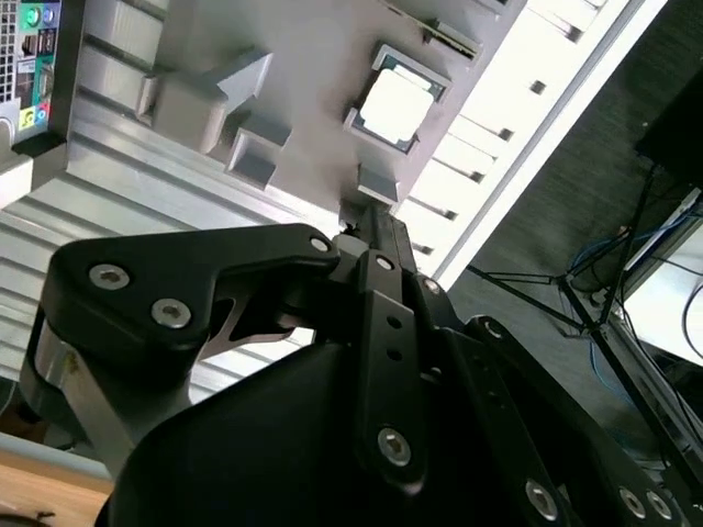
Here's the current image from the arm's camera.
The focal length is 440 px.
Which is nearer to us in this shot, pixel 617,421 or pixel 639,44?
Out of pixel 617,421 and pixel 639,44, closest to the camera is pixel 639,44.
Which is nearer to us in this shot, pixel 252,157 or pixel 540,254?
Out of pixel 252,157 and pixel 540,254, closest to the camera is pixel 252,157.
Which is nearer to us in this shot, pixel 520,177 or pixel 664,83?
Out of pixel 520,177 and pixel 664,83, closest to the camera is pixel 520,177.
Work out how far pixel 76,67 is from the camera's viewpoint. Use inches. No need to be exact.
Pixel 76,67 lies at roughly 12 inches from the camera.
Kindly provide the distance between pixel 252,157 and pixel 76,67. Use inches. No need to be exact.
The direct distance between pixel 252,157 and pixel 76,67 works out to 5 inches.
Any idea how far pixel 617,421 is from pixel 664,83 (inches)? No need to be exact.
The distance from pixel 617,421 to pixel 664,83 is 51 inches.
